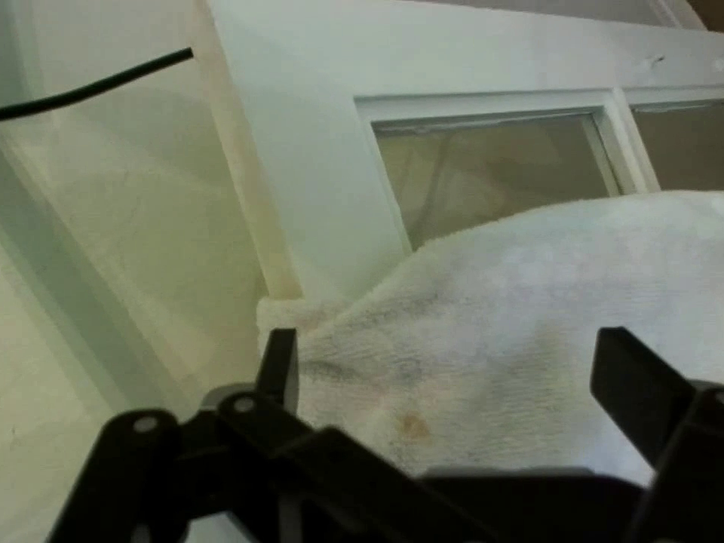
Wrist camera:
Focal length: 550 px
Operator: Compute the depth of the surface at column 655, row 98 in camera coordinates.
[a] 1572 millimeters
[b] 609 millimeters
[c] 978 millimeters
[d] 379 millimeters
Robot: d
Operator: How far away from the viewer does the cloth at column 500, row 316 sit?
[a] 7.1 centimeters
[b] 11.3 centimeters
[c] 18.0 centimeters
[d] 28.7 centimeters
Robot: c
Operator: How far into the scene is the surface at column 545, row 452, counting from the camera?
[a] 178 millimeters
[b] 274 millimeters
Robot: a
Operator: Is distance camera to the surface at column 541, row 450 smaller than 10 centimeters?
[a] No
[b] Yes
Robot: a
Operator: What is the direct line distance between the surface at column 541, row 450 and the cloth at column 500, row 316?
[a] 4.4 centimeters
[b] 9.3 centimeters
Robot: a
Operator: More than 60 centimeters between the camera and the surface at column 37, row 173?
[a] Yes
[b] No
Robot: b
